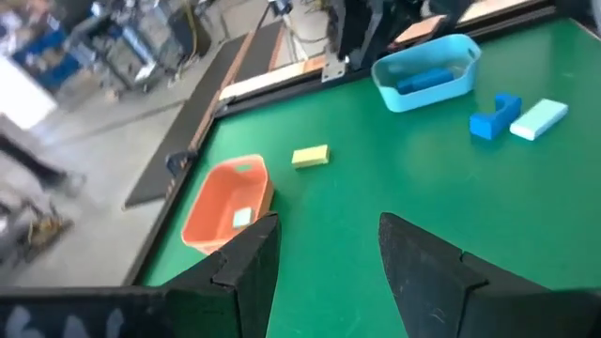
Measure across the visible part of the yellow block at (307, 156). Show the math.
Real size: about 6.3 cm
Opposite edges: (292, 159), (328, 153)
Apparent size = sqrt((328 - 292)^2 + (159 - 153)^2) = 36 px
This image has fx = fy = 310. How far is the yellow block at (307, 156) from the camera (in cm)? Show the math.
Distance = focal length * real size / apparent size = 310 * 6.3 / 36 = 54.2 cm
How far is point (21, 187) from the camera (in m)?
3.42
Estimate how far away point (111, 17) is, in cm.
381.3
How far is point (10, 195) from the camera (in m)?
3.04
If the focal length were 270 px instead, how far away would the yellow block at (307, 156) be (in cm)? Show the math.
Distance = focal length * real size / apparent size = 270 * 6.3 / 36 = 47.2 cm
